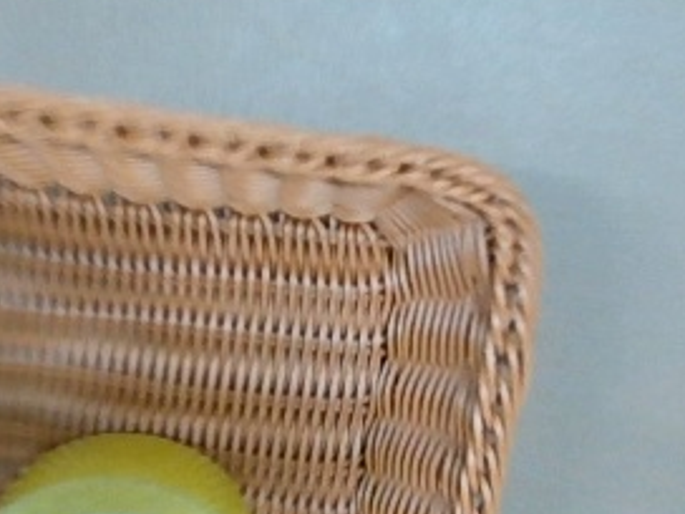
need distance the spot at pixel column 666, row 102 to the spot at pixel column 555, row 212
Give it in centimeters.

6.0

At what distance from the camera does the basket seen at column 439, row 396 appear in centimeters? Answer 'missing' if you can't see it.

35.0

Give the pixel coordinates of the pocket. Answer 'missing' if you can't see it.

missing

